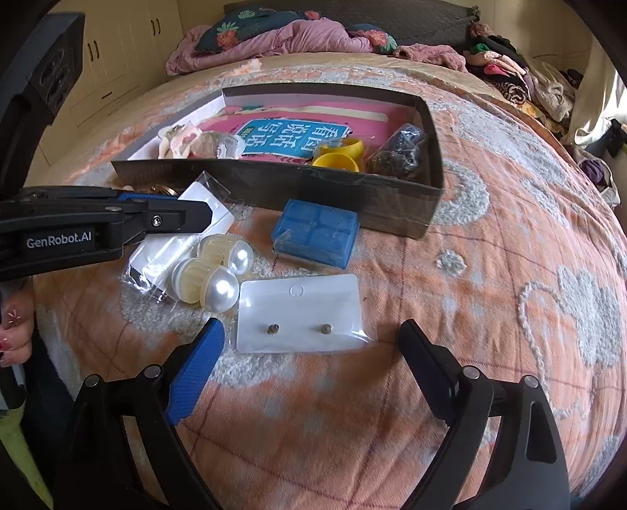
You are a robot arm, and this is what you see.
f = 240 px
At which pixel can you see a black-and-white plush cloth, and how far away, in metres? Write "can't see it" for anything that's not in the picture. can't see it
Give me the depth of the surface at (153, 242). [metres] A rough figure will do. Approximately 0.11 metres.
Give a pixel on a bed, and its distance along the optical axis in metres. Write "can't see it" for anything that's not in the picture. (490, 274), 0.12 metres
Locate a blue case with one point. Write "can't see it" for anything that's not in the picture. (316, 237)
